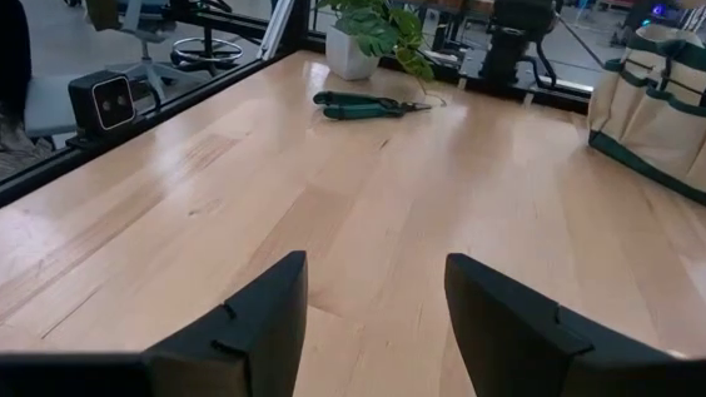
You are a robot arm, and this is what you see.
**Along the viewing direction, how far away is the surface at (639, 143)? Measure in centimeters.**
Roughly 47.5cm.

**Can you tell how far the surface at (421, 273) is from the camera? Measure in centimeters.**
The camera is 29.2cm from the surface at (421, 273).

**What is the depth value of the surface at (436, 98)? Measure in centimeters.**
Close to 60.5cm.

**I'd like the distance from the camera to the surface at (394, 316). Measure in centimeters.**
Its depth is about 25.6cm.

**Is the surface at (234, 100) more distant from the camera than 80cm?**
No

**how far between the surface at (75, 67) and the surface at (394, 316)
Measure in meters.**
Around 3.059m, point to point.

